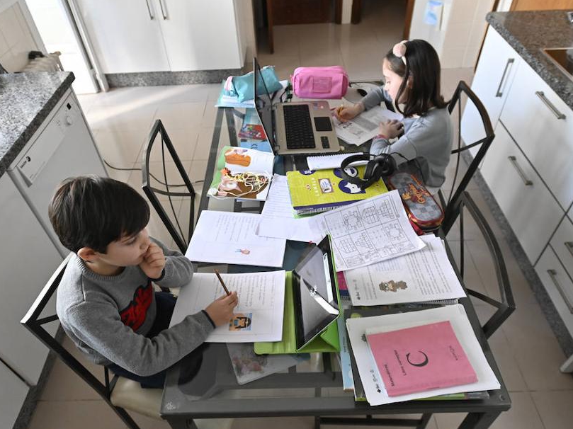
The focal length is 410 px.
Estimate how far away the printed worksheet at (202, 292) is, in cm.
101.7
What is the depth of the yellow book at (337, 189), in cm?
129.5
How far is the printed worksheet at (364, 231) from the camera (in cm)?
115.8
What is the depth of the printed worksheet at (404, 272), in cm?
102.9
